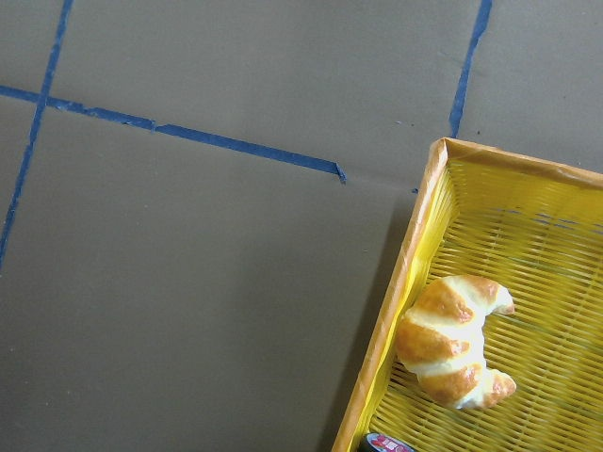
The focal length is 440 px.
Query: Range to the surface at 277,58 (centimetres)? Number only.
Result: 40.3
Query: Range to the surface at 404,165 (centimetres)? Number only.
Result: 37.8
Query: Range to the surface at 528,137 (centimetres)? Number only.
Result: 36.3
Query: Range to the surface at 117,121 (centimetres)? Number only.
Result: 42.5
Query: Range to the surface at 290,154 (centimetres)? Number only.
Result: 39.5
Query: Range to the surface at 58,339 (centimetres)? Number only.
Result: 42.2
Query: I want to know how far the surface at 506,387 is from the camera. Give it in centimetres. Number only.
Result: 32.0
